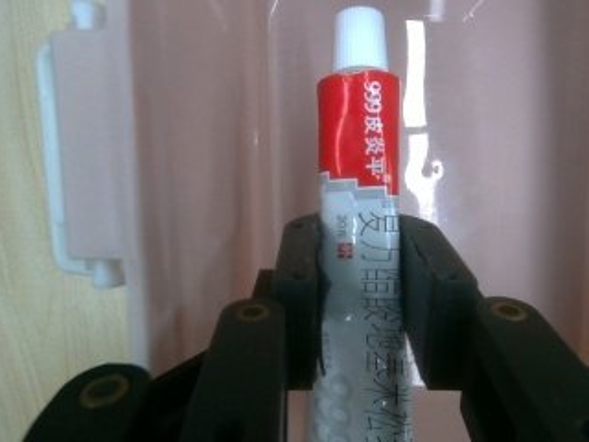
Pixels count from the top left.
- distance camera the red-and-white tube at 359,185
Options: 9 centimeters | 22 centimeters | 14 centimeters | 35 centimeters
- 9 centimeters
- Report the depth value at the spot at 433,260.
Options: 8 centimeters | 14 centimeters
- 8 centimeters
- Give me the range from the camera to the spot at 2,188.
Options: 19 centimeters | 13 centimeters
- 19 centimeters
- In this photo, does the spot at 462,19 lie less than 30 centimeters from the point the shot was taken from?
Options: No | Yes
- Yes
- Work out how far the spot at 462,19 is from the spot at 273,28.
Options: 8 centimeters | 15 centimeters | 5 centimeters
- 8 centimeters
- What's the distance to the spot at 496,175 from the camera position?
Options: 18 centimeters | 9 centimeters
- 18 centimeters
